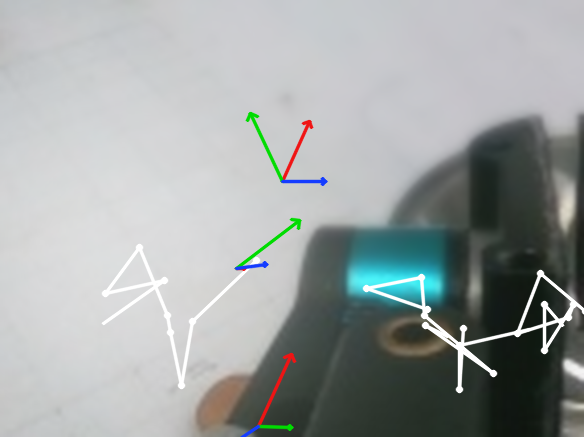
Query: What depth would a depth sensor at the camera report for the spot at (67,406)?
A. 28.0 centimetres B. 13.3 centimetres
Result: A.
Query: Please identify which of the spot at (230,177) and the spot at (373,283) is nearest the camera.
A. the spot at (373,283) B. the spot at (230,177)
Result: A.
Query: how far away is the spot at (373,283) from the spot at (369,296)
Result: 0.1 centimetres.
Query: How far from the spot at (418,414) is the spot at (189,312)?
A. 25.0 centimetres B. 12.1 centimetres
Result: A.
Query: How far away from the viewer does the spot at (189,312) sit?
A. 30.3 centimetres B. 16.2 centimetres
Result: A.
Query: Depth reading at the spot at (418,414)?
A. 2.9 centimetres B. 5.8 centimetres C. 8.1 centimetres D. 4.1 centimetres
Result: B.
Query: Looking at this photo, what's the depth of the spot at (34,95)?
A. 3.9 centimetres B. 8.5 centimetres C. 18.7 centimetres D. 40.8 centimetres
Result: D.
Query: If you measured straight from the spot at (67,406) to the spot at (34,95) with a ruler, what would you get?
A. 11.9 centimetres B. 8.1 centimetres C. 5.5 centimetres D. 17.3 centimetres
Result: D.
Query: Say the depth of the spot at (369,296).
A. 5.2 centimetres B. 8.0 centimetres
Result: B.
